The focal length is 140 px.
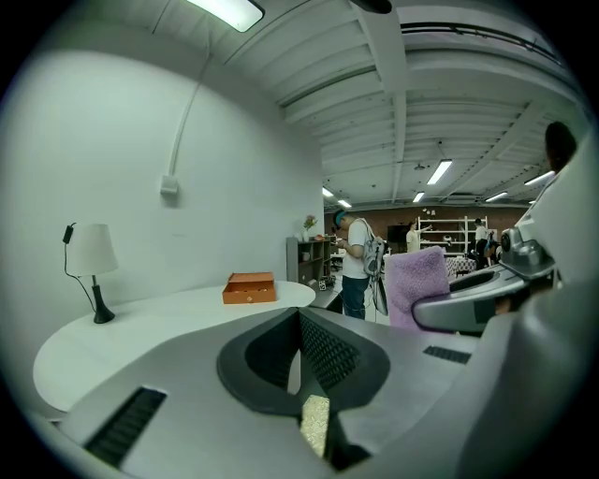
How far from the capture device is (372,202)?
4.824m

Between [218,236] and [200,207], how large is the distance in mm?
214

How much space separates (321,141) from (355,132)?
563 millimetres

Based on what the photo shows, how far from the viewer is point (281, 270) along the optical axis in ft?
4.478

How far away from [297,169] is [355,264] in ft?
4.094

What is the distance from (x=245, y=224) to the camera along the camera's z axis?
3.368 ft

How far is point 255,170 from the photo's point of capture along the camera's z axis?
1.091 metres

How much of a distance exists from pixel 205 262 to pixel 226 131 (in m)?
0.944

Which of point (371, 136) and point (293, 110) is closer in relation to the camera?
point (293, 110)

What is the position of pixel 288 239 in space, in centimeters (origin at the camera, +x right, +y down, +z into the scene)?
(-8.4, 0.1, 140.6)

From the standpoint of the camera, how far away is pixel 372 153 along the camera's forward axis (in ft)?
7.401

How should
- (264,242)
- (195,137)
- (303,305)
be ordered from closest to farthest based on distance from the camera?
(303,305)
(195,137)
(264,242)

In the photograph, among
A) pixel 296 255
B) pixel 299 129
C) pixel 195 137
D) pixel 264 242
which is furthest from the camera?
pixel 299 129

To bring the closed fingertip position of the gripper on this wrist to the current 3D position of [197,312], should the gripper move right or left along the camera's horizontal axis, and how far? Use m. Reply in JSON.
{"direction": "left", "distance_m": 0.413}

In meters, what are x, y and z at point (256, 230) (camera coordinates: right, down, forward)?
(-0.324, -0.067, 1.115)

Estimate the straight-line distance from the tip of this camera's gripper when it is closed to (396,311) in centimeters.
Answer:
9.8

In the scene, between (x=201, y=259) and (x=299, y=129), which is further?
(x=299, y=129)

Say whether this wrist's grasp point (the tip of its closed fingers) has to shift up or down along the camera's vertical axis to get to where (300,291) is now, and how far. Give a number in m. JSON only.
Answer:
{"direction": "down", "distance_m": 0.234}

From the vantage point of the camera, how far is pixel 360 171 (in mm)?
3007

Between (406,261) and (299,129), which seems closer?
(406,261)

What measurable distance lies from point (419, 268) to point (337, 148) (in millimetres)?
2747

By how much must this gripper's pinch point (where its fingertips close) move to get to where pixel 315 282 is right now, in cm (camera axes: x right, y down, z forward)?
(24.0, 52.0, 171.5)

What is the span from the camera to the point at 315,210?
1.966 meters

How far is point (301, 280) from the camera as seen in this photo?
5.446ft

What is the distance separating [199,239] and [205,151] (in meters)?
0.569

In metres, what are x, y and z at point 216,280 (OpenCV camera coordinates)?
(-0.523, 0.269, 0.832)

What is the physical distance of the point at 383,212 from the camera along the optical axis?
4981 millimetres
